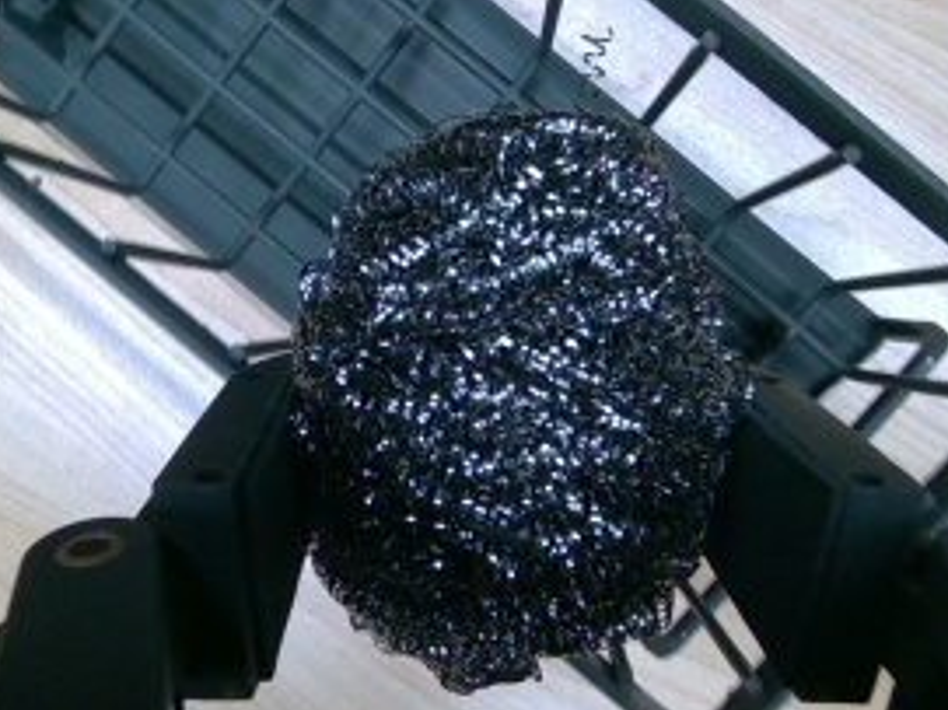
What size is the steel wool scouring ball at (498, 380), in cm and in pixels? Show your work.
True size ≈ 5.3 cm
Edges: (411, 145), (596, 644)
Apparent size = √((596 − 411)² + (644 − 145)²) = 532 px
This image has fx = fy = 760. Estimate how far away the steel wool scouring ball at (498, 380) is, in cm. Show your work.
Depth = focal length × true size ÷ apparent size = 760 × 5.3 ÷ 532 = 7.6 cm
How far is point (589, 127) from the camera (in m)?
0.07
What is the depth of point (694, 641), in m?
0.22
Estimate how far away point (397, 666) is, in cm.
22.8
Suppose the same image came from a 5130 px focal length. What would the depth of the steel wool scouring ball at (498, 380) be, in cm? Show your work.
Depth = focal length × true size ÷ apparent size = 5130 × 5.3 ÷ 532 = 51.1 cm
